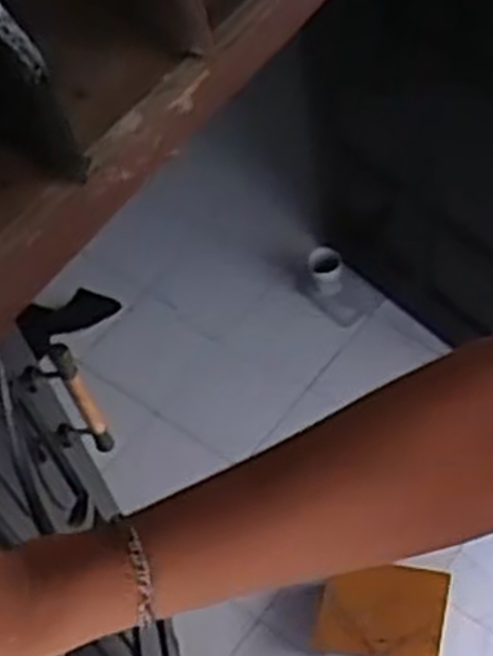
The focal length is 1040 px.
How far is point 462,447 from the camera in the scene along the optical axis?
16.18 inches

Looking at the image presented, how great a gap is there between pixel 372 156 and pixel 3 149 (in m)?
1.823

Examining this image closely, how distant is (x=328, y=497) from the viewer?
1.369 ft

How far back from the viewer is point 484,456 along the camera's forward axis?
1.354ft

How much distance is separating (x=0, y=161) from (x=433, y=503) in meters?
0.278

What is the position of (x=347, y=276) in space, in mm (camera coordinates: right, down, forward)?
(258, -129, 2644)

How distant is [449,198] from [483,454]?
2.036 meters

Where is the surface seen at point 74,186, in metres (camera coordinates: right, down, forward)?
(-0.086, -0.071, 0.547)

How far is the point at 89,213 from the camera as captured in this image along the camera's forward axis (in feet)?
1.828

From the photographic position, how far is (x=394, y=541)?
430 mm

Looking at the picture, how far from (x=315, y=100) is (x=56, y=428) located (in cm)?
88.7

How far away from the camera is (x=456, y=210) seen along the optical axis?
2411 mm

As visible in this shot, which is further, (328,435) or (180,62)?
(180,62)

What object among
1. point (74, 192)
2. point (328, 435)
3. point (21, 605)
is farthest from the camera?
point (74, 192)

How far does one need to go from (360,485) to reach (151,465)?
8.061 feet

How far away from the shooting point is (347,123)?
221.2 cm

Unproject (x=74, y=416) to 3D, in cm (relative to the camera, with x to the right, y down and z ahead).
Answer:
(-27.7, 14.6, 172.0)

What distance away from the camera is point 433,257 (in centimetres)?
252.7

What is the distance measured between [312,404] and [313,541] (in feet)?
7.833

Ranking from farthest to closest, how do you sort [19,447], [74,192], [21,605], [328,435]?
[19,447] → [74,192] → [328,435] → [21,605]

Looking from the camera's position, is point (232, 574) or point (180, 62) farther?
point (180, 62)

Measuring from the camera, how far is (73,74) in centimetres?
57.9

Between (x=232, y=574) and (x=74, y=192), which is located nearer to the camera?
(x=232, y=574)
